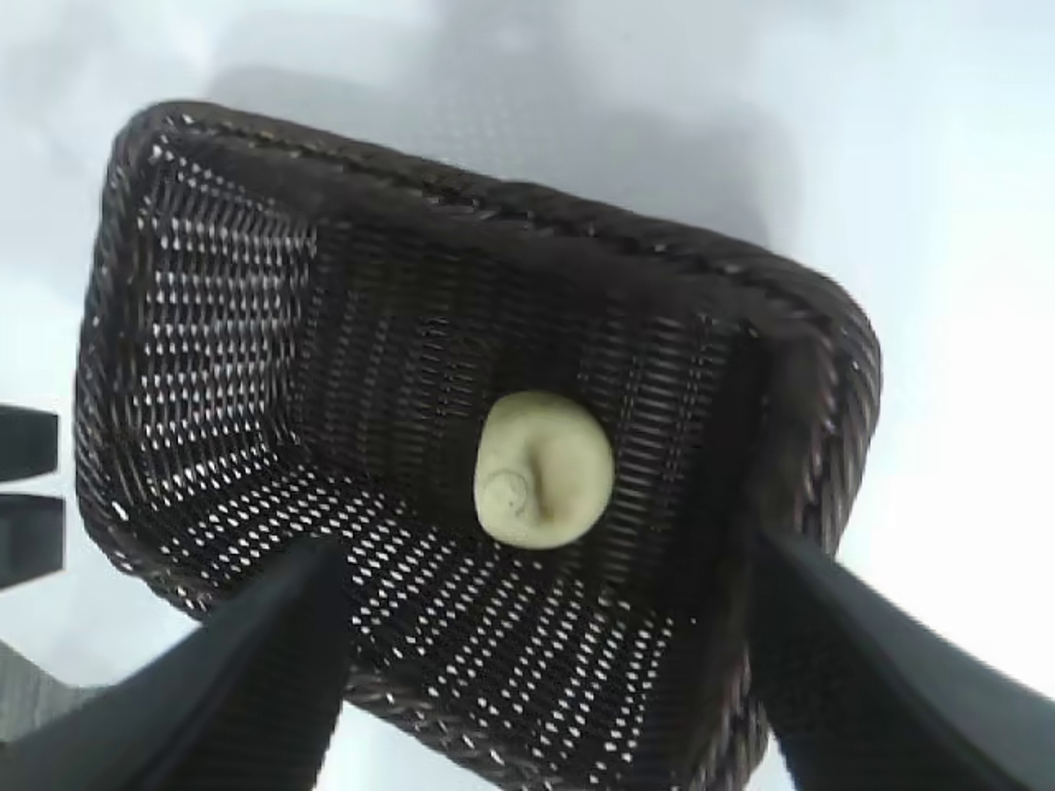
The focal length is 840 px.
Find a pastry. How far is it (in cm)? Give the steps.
Location: (543, 468)
Edges: (534, 549), (556, 394)
Apparent size = √((556 - 534)² + (549 - 394)²) = 157 px
Real size ≈ 6.4 cm
Distance from the camera = focal length × real size / apparent size = 840 × 6.4 / 157 = 34.2 cm
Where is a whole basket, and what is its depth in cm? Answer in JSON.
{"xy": [216, 280], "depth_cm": 35.2}
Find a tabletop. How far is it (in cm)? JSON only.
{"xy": [922, 200], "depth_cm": 28.9}
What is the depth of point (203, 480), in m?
0.366
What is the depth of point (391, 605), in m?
0.331
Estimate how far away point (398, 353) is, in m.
0.369
